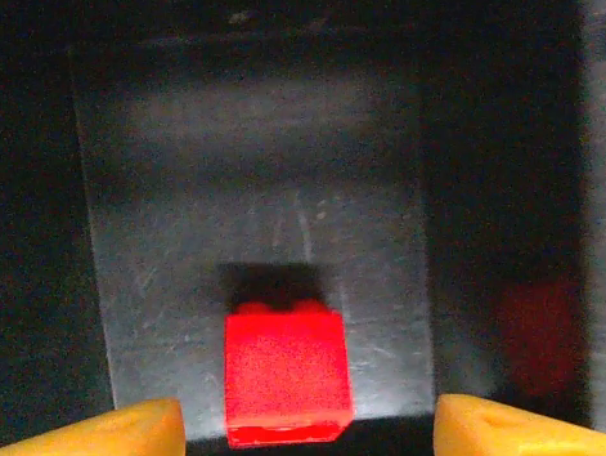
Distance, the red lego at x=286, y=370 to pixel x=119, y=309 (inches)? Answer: Approximately 2.2 inches.
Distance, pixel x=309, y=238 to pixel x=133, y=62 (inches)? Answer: Approximately 2.8 inches.
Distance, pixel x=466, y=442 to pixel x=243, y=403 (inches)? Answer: Approximately 2.4 inches.
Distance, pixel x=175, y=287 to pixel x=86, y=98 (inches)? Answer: Approximately 2.3 inches.
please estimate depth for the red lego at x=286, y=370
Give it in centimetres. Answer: About 12.7 centimetres from the camera.
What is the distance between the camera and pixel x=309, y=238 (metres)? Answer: The depth is 0.150 metres.
